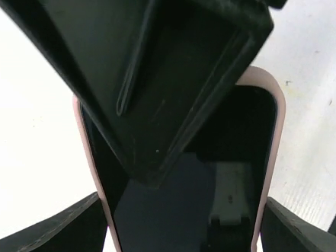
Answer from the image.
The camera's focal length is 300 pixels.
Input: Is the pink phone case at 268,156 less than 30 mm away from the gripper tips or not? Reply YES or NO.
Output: NO
